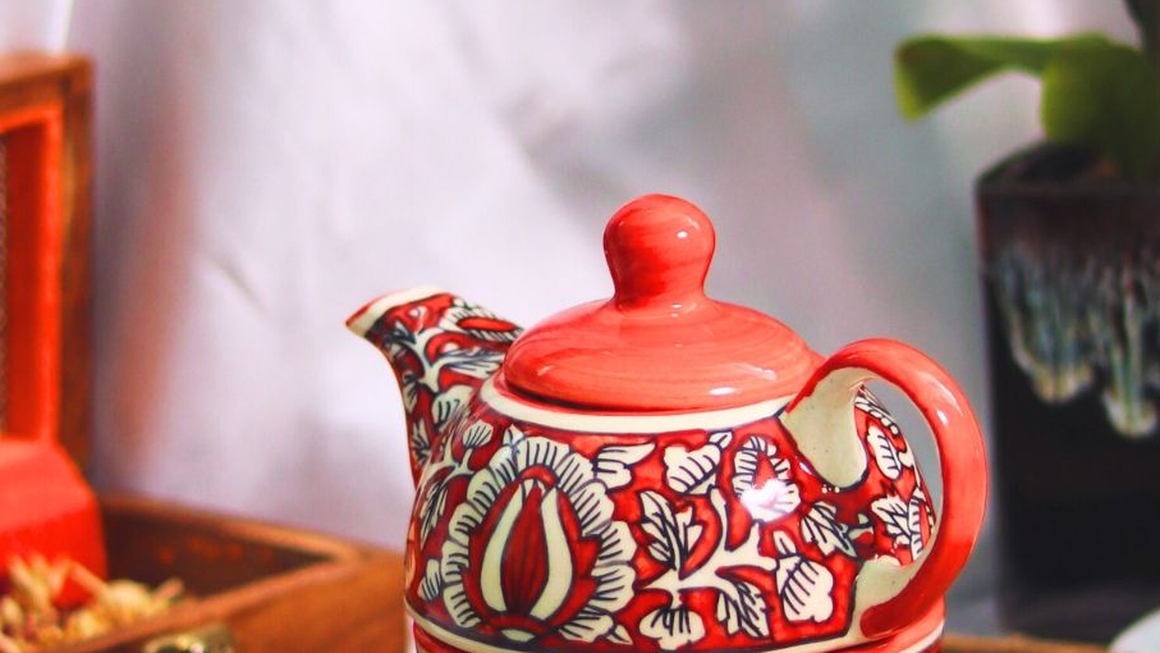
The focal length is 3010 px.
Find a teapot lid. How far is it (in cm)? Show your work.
Position in the image: (660, 329)
Opposite edges: (514, 342), (793, 332)
Size in the image = √((793 - 514)² + (342 - 332)²) = 279 px
True size ≈ 6.6 cm
Depth = focal length × true size / size in the image = 3010 × 6.6 / 279 = 71.2 cm
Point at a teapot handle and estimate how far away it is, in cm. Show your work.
Position in the image: (950, 460)
Opposite edges: (871, 339), (945, 590)
Size in the image = √((945 - 871)² + (590 - 339)²) = 262 px
True size ≈ 5.9 cm
Depth = focal length × true size / size in the image = 3010 × 5.9 / 262 = 67.8 cm
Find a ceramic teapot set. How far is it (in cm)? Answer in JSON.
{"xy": [686, 579], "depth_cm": 67.7}
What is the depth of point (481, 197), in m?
1.09
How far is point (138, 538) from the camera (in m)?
1.06
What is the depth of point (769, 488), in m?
0.69
